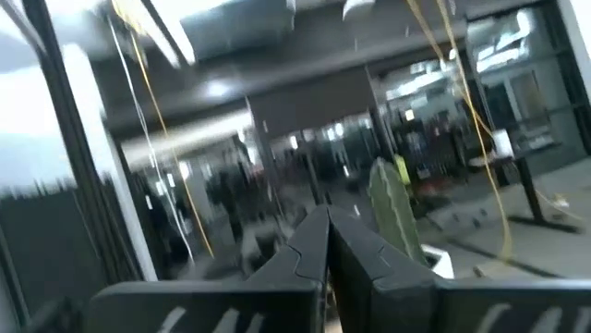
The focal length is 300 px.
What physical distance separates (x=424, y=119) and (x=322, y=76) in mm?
1455

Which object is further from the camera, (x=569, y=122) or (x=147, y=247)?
(x=569, y=122)

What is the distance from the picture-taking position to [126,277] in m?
0.671

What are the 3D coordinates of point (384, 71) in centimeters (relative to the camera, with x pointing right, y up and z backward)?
(107.3, 121.9, -385.4)

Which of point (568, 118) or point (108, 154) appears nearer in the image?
point (108, 154)

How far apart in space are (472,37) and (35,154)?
17.612 ft

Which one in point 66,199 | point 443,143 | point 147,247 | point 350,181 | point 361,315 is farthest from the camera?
point 350,181

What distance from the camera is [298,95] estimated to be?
12.299 feet

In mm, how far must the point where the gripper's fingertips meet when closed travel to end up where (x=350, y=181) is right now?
3775

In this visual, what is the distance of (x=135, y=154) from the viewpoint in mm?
3568

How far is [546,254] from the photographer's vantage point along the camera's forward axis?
7.584 feet

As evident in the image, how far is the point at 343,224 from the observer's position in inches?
3.45

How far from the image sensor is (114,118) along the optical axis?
344.8 cm

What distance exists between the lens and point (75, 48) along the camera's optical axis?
3.296 m

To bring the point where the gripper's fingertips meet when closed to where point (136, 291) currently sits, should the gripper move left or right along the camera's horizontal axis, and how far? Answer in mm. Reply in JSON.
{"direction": "left", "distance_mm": 30}

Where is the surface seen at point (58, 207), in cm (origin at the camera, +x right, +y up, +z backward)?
(-224.1, -38.3, -272.0)

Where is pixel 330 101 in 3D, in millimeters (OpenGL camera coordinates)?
(362, 822, -3797)

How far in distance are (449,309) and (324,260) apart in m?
0.034

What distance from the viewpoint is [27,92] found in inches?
114.47

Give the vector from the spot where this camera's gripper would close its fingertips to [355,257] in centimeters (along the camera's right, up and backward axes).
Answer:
(0.2, -0.3, 4.0)

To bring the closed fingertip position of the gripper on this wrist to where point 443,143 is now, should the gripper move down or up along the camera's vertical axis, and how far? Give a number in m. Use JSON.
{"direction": "up", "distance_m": 0.199}

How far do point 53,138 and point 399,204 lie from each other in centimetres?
364.7

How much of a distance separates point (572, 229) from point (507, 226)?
0.575 m

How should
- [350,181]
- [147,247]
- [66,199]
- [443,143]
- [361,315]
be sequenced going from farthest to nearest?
[350,181]
[147,247]
[66,199]
[443,143]
[361,315]

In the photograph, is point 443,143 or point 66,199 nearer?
point 443,143

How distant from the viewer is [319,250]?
7.1cm

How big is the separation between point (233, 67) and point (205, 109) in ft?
2.013
